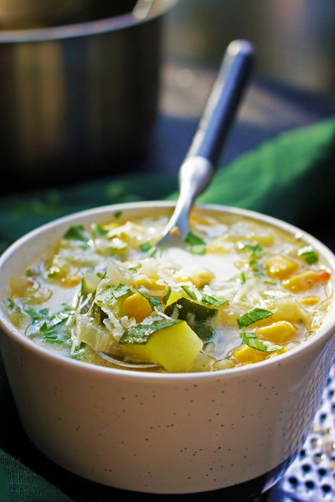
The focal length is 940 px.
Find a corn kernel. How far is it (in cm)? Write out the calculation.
Pixel: (305, 280)
Endpoints: (284, 286), (329, 273)
Size in pixels = sqrt((329 - 284)^2 + (286 - 273)^2) = 47 px
Actual size ≈ 1.7 cm
Distance from the camera = focal length * actual size / size in pixels = 940 * 1.7 / 47 = 34.0 cm
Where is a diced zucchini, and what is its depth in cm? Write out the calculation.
Pixel: (167, 348)
Endpoints: (122, 353), (202, 344)
Size in pixels = sqrt((202 - 122)^2 + (353 - 344)^2) = 81 px
Actual size ≈ 2.4 cm
Distance from the camera = focal length * actual size / size in pixels = 940 * 2.4 / 81 = 27.9 cm
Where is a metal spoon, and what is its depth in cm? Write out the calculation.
Pixel: (206, 148)
Endpoints: (125, 366), (246, 40)
Size in pixels = sqrt((246 - 125)^2 + (366 - 40)^2) = 348 px
Actual size ≈ 15.5 cm
Distance from the camera = focal length * actual size / size in pixels = 940 * 15.5 / 348 = 41.9 cm
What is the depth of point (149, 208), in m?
0.387
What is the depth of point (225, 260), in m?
0.357
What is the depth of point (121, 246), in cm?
36.1
